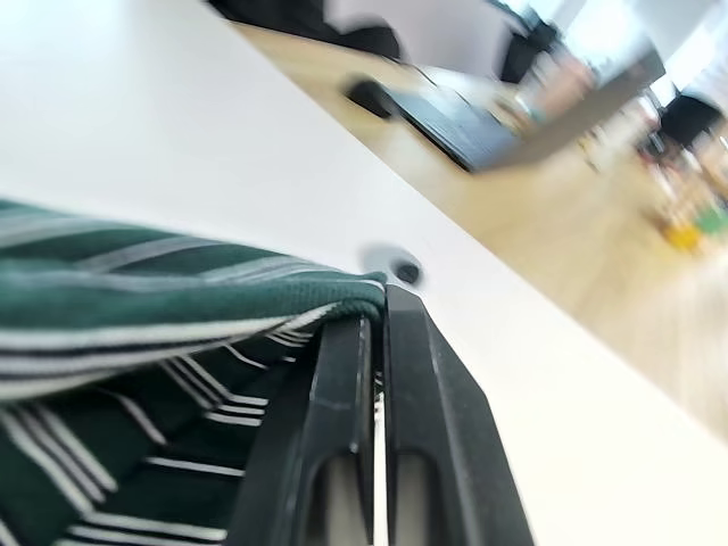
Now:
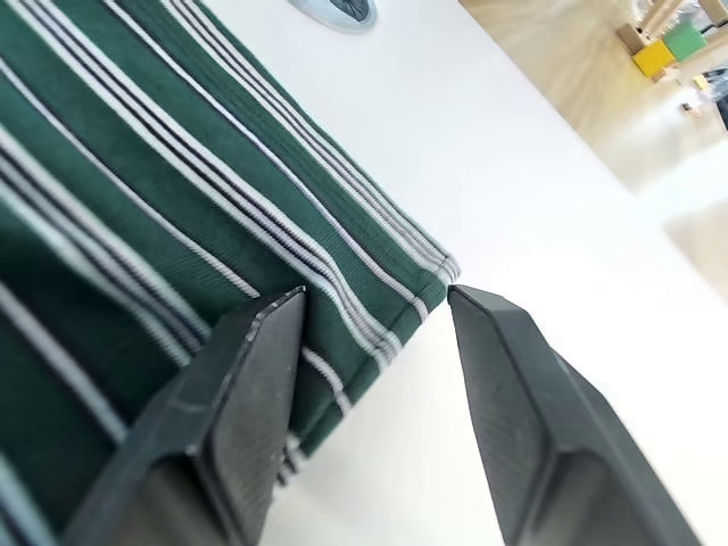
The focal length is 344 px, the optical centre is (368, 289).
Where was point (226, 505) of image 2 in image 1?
on the gripper
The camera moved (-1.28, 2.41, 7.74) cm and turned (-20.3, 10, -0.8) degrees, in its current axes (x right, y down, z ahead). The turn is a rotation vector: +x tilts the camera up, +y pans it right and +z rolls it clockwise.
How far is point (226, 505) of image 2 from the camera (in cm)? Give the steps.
Same point in image 1: it moves with the camera, so can't triangulate
Estimated depth: about 5.6 cm
